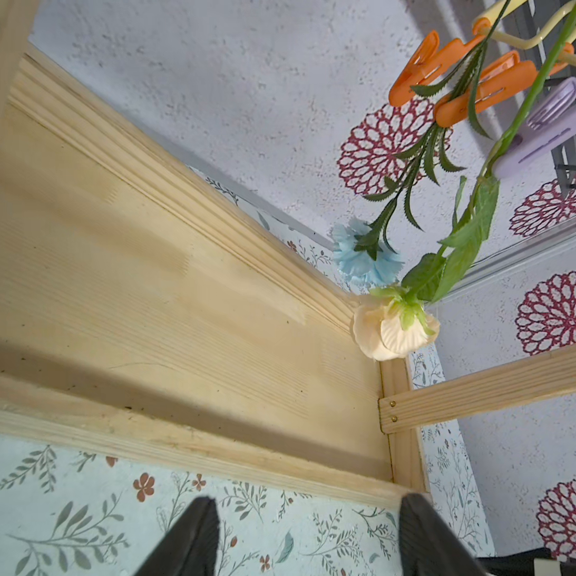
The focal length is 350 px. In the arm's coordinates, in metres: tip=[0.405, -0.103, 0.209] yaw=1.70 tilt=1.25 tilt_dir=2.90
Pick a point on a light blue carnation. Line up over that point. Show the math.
Light blue carnation: at (371, 273)
Where the gripper would land: (58, 548)
Error right in the picture: about 0.117 m
Error up in the picture: about 0.182 m
Picture right, in the arm's axes = (cos(yaw), sin(yaw)) = (cos(1.70), sin(1.70)) = (-0.129, 0.992)
Picture up, in the arm's axes = (-sin(yaw), cos(yaw)) = (-0.992, -0.129)
Move = error right * picture right + error up * picture up = 0.117 * (-0.129, 0.992) + 0.182 * (-0.992, -0.129) = (-0.196, 0.093) m
New position = tip + move = (0.405, -0.103) + (-0.196, 0.093) = (0.209, -0.010) m
Length of the move = sqrt((-0.196)^2 + 0.093^2) = 0.217 m
Already lined up (within 0.02 m)? 0.217 >= 0.02, so no
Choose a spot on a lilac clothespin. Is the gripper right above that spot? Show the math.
Lilac clothespin: at (550, 126)
Where the gripper would land: (58, 548)
Error right in the picture: about 0.076 m
Error up in the picture: about 0.169 m
Picture right, in the arm's axes = (cos(yaw), sin(yaw)) = (cos(1.70), sin(1.70)) = (-0.129, 0.992)
Picture up, in the arm's axes = (-sin(yaw), cos(yaw)) = (-0.992, -0.129)
Move = error right * picture right + error up * picture up = 0.076 * (-0.129, 0.992) + 0.169 * (-0.992, -0.129) = (-0.177, 0.054) m
New position = tip + move = (0.405, -0.103) + (-0.177, 0.054) = (0.228, -0.049) m
Length of the move = sqrt((-0.177)^2 + 0.054^2) = 0.185 m
Lined up (within 0.02 m)? 0.185 >= 0.02, so no
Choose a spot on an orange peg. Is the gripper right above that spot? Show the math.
Orange peg: at (495, 88)
Where the gripper would land: (58, 548)
Error right in the picture: about 0.066 m
Error up in the picture: about 0.210 m
Picture right, in the arm's axes = (cos(yaw), sin(yaw)) = (cos(1.70), sin(1.70)) = (-0.129, 0.992)
Picture up, in the arm's axes = (-sin(yaw), cos(yaw)) = (-0.992, -0.129)
Move = error right * picture right + error up * picture up = 0.066 * (-0.129, 0.992) + 0.210 * (-0.992, -0.129) = (-0.217, 0.038) m
New position = tip + move = (0.405, -0.103) + (-0.217, 0.038) = (0.188, -0.065) m
Length of the move = sqrt((-0.217)^2 + 0.038^2) = 0.220 m
Lined up (within 0.02 m)? 0.220 >= 0.02, so no
